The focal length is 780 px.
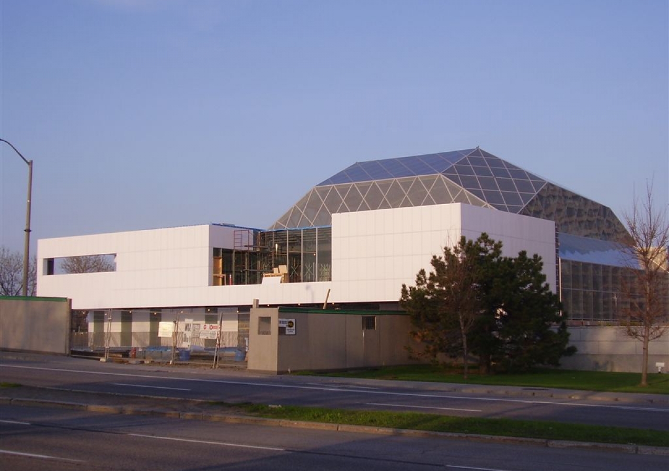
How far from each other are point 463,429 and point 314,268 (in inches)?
1549

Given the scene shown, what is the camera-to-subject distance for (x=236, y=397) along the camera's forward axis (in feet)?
69.1

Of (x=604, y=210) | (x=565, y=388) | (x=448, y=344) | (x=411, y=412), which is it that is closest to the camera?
(x=411, y=412)

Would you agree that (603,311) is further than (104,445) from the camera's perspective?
Yes

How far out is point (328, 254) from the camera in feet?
175

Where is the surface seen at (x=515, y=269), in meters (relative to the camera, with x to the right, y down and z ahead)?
(8.59, 1.63, 37.00)

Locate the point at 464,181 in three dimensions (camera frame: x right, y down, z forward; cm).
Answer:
(889, -367, 5325)

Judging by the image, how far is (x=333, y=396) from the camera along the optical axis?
2231 cm

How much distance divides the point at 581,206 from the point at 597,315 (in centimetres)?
893

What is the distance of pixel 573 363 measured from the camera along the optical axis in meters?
39.5

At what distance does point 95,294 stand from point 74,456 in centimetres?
5357

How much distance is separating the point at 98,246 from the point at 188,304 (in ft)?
36.7

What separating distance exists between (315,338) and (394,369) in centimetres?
555

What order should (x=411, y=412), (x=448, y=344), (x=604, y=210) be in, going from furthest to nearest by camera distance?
(x=604, y=210) > (x=448, y=344) > (x=411, y=412)

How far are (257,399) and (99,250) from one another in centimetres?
4648

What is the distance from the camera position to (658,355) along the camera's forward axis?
36.3 m

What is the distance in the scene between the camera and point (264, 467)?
1108cm

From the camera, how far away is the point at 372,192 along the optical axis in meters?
55.6

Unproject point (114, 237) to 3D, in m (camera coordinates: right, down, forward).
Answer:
(-17.74, 0.19, 62.78)

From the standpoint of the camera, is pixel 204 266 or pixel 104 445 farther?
pixel 204 266

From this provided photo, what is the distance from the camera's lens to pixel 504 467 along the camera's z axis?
11500mm

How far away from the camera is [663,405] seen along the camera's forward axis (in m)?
23.6
